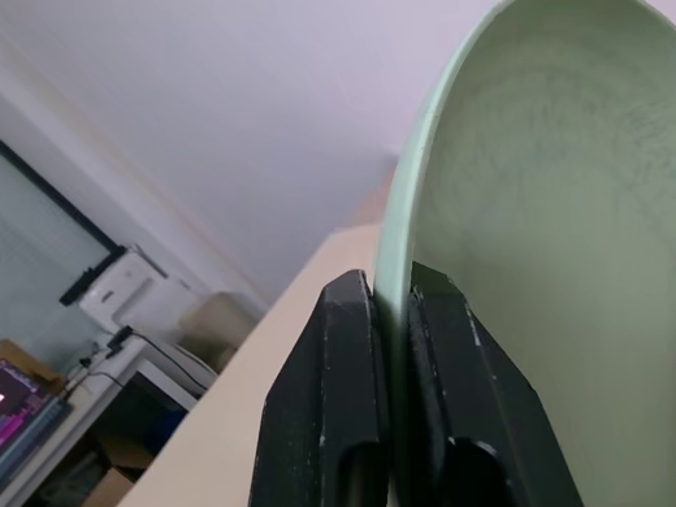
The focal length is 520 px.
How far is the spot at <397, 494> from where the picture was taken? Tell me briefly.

Somewhere near 72 millimeters.

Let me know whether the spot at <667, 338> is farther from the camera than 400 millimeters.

no

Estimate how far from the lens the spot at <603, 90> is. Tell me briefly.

Somewhere near 158 millimeters.

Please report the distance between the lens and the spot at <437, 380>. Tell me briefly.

Maybe 65 millimeters.

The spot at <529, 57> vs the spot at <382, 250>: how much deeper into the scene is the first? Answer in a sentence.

The spot at <529, 57> is farther by 54 millimeters.

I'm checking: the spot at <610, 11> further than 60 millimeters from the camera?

yes

